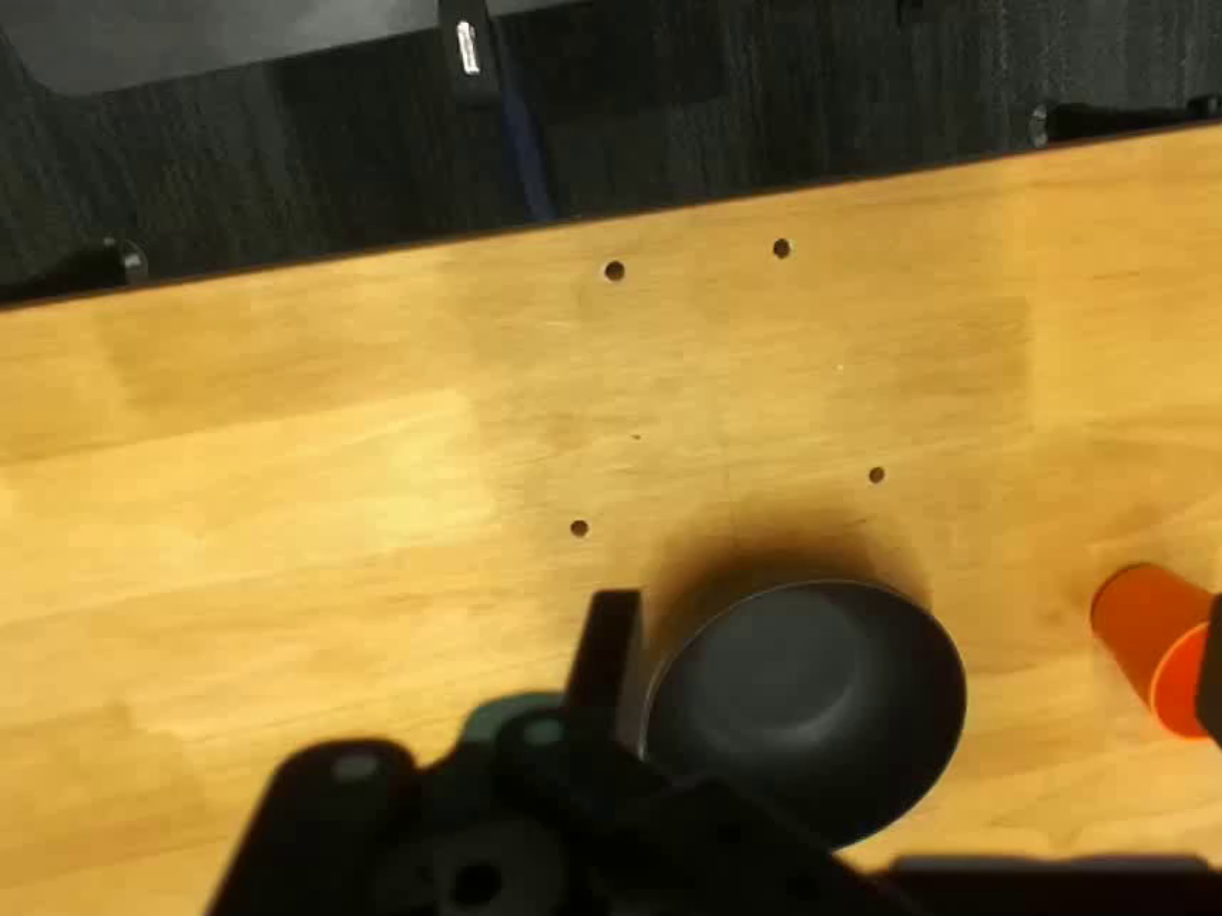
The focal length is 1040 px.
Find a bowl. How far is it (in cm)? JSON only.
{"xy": [815, 683], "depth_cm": 60.1}
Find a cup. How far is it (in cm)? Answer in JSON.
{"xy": [1147, 627], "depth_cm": 58.0}
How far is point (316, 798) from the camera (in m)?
0.101
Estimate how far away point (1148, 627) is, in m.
0.580
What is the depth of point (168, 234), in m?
1.205
